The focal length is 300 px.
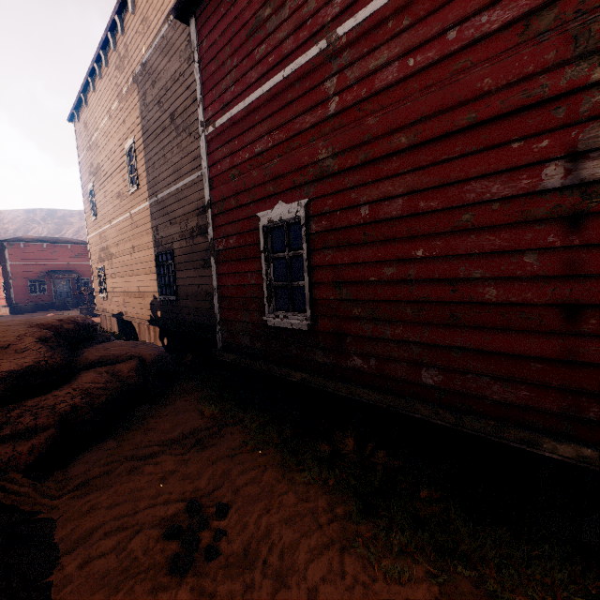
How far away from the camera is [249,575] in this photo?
7.91ft

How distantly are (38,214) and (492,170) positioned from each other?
315ft

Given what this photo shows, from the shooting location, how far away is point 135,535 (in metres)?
2.89

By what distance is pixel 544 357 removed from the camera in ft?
7.70

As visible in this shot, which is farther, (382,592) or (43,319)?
(43,319)

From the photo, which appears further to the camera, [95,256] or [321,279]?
[95,256]

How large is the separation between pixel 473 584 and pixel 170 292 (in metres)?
9.44

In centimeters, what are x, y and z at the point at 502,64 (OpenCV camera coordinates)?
(157, -184, 234)

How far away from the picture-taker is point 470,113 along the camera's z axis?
253cm

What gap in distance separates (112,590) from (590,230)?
4.50 metres

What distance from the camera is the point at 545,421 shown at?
2395mm

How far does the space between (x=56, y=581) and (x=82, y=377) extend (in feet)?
10.9

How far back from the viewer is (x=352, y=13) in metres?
3.17

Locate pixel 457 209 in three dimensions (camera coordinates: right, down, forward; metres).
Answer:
(1.41, -0.81, 2.68)

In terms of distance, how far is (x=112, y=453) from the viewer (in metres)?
4.34

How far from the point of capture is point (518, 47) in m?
2.27

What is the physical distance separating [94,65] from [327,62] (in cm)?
1353

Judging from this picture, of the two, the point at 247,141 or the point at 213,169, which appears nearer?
the point at 247,141

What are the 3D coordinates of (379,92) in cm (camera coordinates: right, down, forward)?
(81, -212, 306)

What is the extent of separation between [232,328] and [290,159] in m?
3.01

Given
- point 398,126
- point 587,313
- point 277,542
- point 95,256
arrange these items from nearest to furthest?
1. point 587,313
2. point 277,542
3. point 398,126
4. point 95,256

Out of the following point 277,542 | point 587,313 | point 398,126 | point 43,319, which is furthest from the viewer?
point 43,319

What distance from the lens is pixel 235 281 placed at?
5219mm
